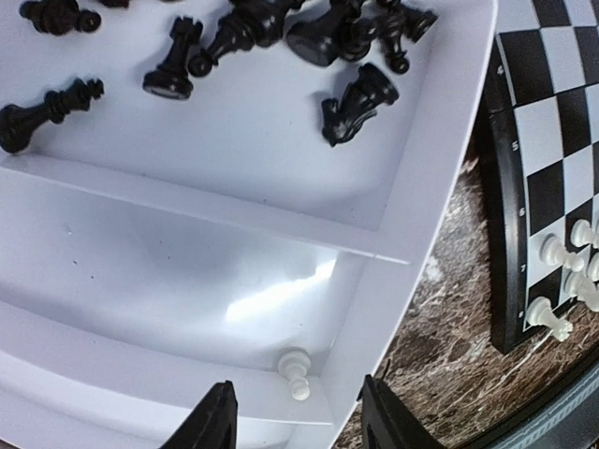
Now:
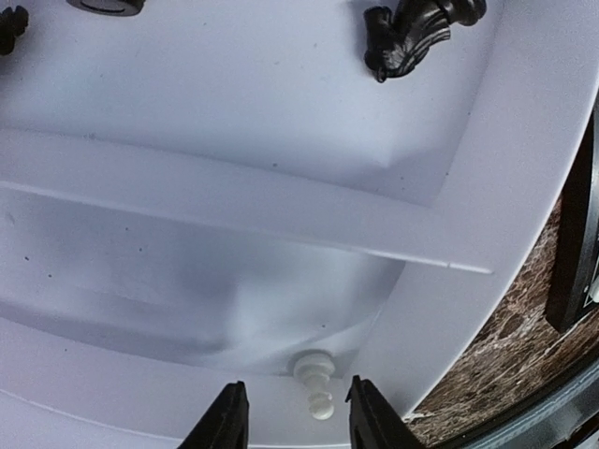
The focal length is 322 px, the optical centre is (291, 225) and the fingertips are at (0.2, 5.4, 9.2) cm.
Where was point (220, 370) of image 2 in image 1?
[218, 364]
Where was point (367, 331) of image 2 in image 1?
[335, 334]
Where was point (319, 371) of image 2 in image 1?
[298, 363]
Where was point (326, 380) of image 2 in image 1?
[303, 371]
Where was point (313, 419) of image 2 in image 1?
[294, 401]
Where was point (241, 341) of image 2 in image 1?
[236, 337]
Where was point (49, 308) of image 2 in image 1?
[85, 306]
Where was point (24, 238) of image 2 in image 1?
[75, 245]
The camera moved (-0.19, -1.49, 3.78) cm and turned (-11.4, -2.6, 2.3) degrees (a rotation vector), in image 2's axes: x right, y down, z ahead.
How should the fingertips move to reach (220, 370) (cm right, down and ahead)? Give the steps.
In image 1: (218, 364)
Lens distortion: noticeable, but triangulation still works here
Without the rotation = (218, 364) rotated by (11.4, 2.6, -2.3) degrees = (241, 295)
Disparity in y = 295 - 370 = -75 px
Pixels from centre = 295 - 225 = 70 px
Depth = (focal length × move down - pixels from centre × move ahead) / disparity = (322 × (-1.49) - 70 × 3.78) / (-75) = (-479.78 - 264.6) / (-75) = -744.38 / (-75) = 9.9 cm
Right of the camera ≈ -2.4 cm
Down from the camera ≈ 4.9 cm
From the fingertips = (right, down, depth) - fingertips = (-2.4, 4.9, 9.9) - (0.2, 5.4, 9.2) = (-2.6, -0.5, 0.7) cm
Would closing now pinch that exact spot? maybe
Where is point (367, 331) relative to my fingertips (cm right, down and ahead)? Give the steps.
In image 1: (335, 334)
Lens distortion: small
Without the rotation = (335, 334) rotated by (11.4, 2.6, -2.3) degrees = (351, 265)
Disparity in y = 265 - 331 = -66 px
Pixels from centre = 265 - 225 = 40 px
Depth = (focal length × move down - pixels from centre × move ahead) / disparity = (322 × (-1.49) - 40 × 3.78) / (-66) = (-479.78 - 151.2) / (-66) = -630.98 / (-66) = 9.6 cm
Right of the camera ≈ 2.4 cm
Down from the camera ≈ 3.3 cm
From the fingertips = (right, down, depth) - fingertips = (2.4, 3.3, 9.6) - (0.2, 5.4, 9.2) = (2.2, -2.1, 0.4) cm
Would closing now pinch that exact spot? maybe
